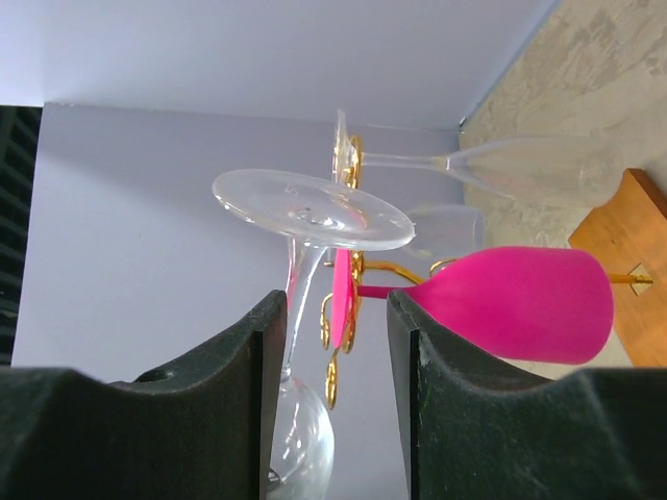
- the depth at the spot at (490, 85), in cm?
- 80.9 cm
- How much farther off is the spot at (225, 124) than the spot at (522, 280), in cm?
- 66.2 cm
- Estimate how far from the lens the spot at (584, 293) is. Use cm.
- 25.3 cm
